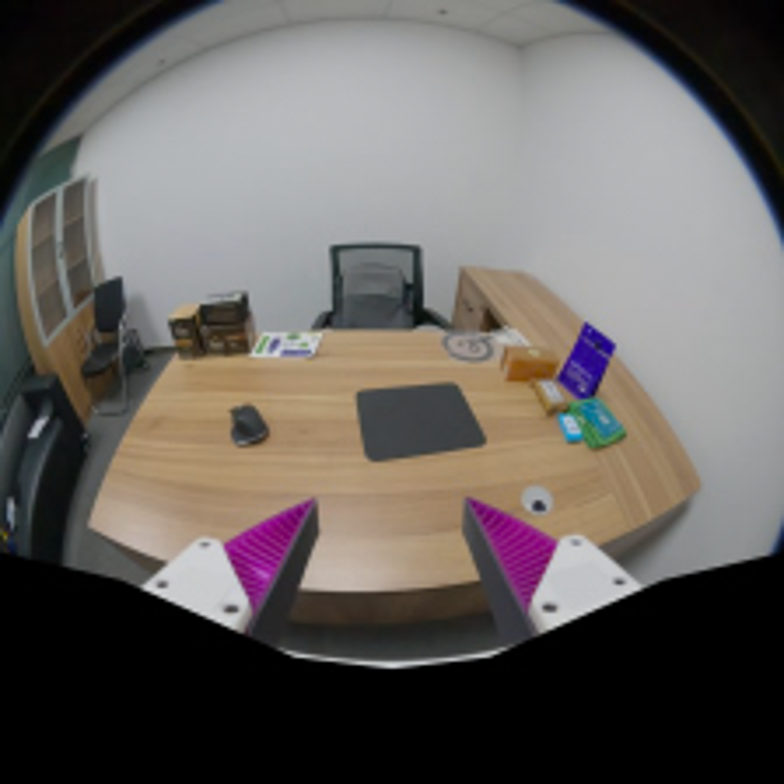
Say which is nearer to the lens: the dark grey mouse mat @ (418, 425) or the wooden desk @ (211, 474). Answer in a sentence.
Of the dark grey mouse mat @ (418, 425) and the wooden desk @ (211, 474), nearest the camera position is the wooden desk.
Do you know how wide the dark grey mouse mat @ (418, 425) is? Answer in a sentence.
The width of the dark grey mouse mat @ (418, 425) is 245 millimetres.
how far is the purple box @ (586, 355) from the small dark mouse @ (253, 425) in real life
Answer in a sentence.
The real-world distance between the small dark mouse @ (253, 425) and the purple box @ (586, 355) is approximately 844 millimetres.
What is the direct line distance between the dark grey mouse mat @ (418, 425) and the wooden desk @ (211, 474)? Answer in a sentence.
The real-world distance between the dark grey mouse mat @ (418, 425) and the wooden desk @ (211, 474) is approximately 442 millimetres.
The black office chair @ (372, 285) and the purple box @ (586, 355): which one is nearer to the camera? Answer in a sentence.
In this photo, of the black office chair @ (372, 285) and the purple box @ (586, 355), the one closer to the camera is the purple box.
